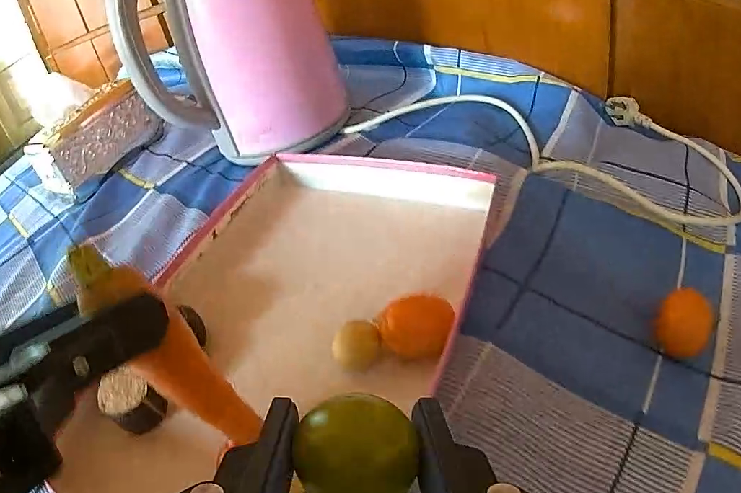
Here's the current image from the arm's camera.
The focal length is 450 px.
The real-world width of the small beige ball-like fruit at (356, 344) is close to 1.0 inches.
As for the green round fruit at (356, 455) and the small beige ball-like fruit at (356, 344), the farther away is the small beige ball-like fruit.
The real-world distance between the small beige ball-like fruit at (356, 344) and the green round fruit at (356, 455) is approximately 5.0 inches.
